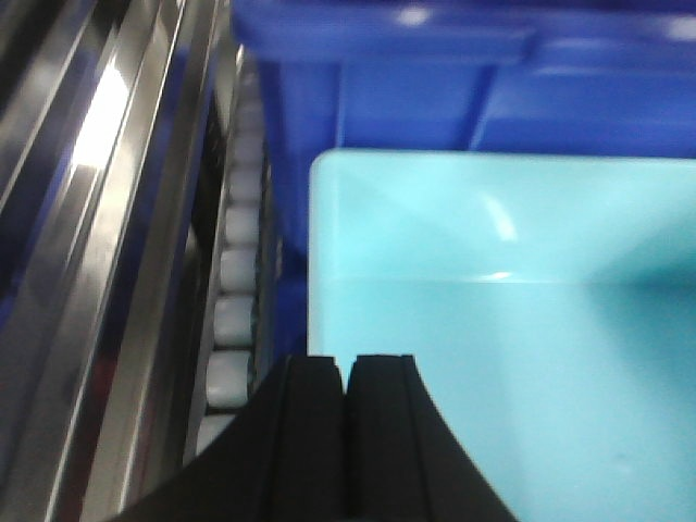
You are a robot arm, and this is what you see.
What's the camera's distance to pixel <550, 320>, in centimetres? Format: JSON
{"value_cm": 32.1}
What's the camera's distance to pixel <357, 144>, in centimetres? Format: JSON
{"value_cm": 26.4}
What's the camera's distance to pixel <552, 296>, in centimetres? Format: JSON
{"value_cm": 33.1}
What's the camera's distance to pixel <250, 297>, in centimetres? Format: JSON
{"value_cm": 33.2}
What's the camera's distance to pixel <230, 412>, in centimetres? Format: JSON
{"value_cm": 30.1}
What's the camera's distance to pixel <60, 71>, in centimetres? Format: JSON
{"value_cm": 45.7}
